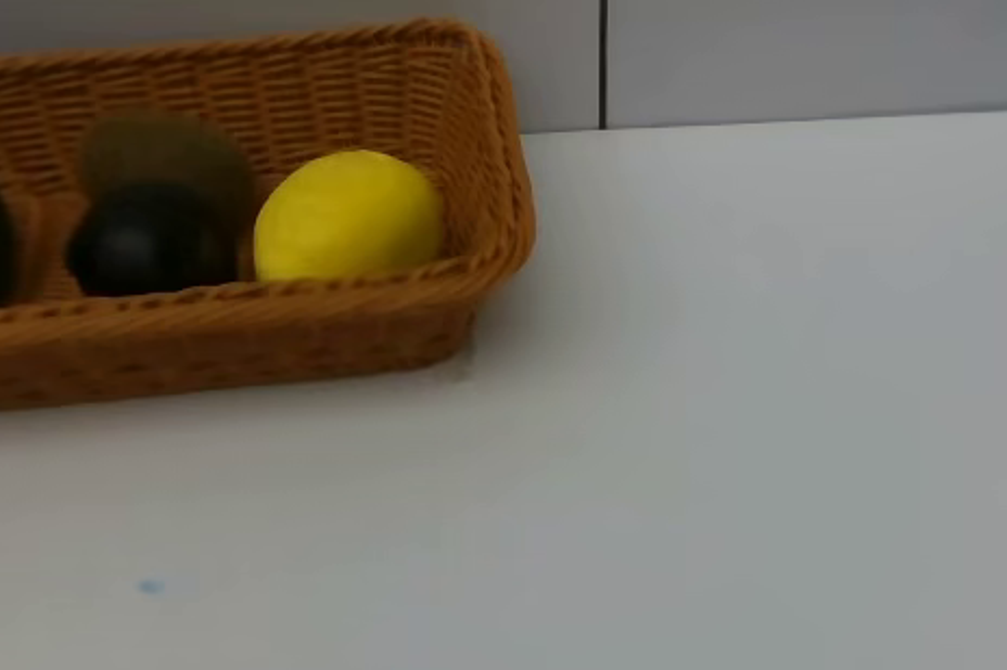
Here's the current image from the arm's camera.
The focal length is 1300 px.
In this picture, the brown kiwi located at 135,146 is positioned, with respect to the lemon located at 357,211, to the left.
The side of the image the brown kiwi located at 135,146 must move toward to reach the orange-tan basket located at 419,92 is the right.
The answer for where the orange-tan basket located at 419,92 is vertically in the image relative to the lemon located at 357,211 is up.
